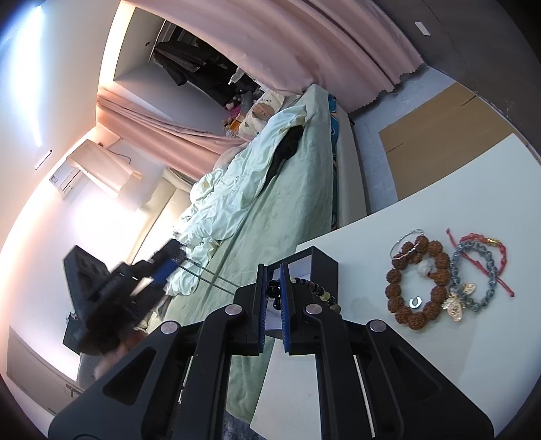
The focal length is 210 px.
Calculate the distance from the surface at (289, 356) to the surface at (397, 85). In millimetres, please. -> 1821 millimetres
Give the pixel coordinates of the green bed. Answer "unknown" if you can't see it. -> (291, 209)
